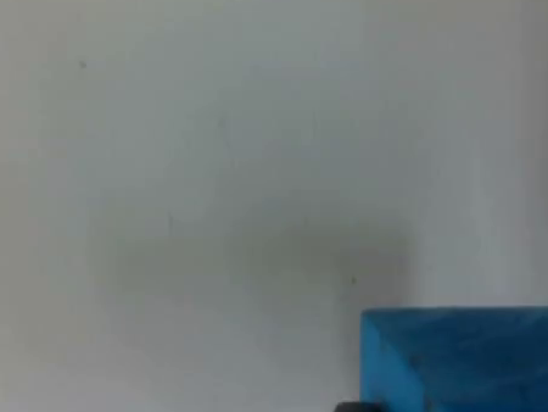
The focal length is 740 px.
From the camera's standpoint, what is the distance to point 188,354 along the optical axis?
0.160m

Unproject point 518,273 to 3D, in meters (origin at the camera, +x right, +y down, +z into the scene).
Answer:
(0.058, 0.016, 0.181)

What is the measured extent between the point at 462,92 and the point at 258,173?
0.050 metres

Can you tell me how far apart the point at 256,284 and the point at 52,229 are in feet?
0.146

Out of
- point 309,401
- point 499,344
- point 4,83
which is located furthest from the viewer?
point 309,401

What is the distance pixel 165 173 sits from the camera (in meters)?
0.154

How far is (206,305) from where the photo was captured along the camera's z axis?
160mm

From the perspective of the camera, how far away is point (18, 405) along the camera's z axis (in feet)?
0.496

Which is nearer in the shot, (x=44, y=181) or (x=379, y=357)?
(x=379, y=357)

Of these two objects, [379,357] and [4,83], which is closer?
[379,357]

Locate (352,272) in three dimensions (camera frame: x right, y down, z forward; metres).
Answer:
(0.018, 0.015, 0.168)

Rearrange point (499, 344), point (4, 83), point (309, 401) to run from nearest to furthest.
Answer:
point (499, 344), point (4, 83), point (309, 401)

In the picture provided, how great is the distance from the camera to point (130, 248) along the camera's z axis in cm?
15.3

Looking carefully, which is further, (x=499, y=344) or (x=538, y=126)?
(x=538, y=126)

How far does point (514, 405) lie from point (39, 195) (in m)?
0.100

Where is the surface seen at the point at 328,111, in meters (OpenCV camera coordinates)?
(0.012, -0.020, 0.162)

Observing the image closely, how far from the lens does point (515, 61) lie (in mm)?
173

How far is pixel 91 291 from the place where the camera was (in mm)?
152

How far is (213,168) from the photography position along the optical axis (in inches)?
6.15

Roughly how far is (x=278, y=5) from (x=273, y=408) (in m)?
0.087

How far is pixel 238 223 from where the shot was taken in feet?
0.523
